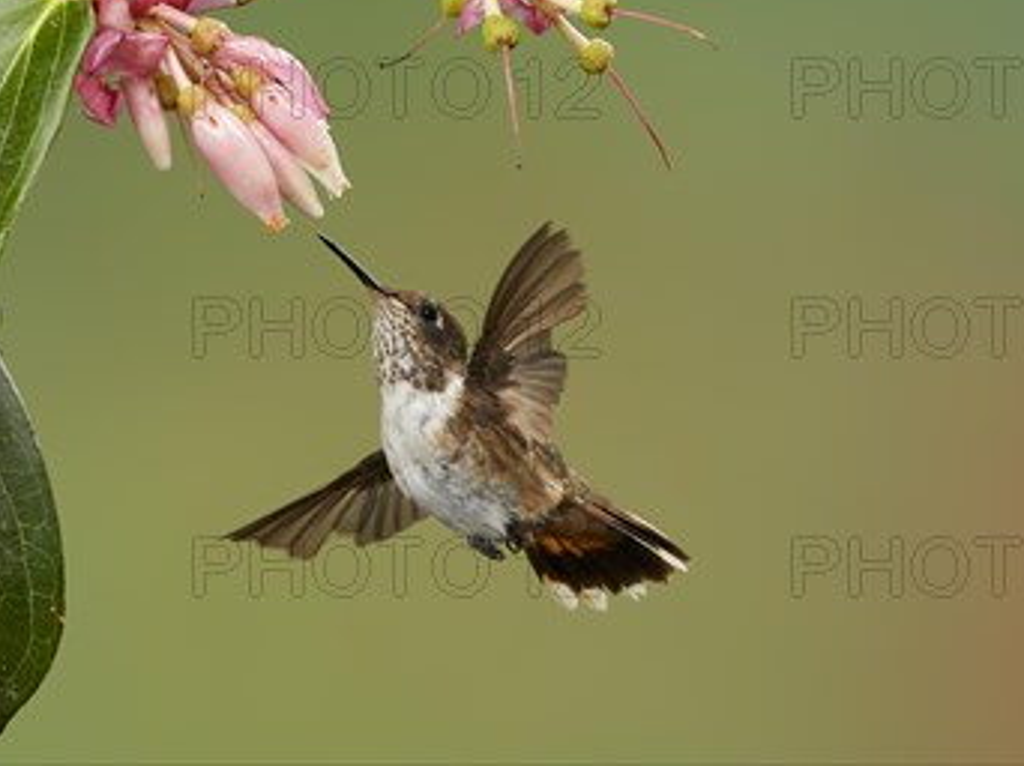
Can I get the width of the hummingbird located at (480, 441) (cm)?
Approx. 7.6 cm.
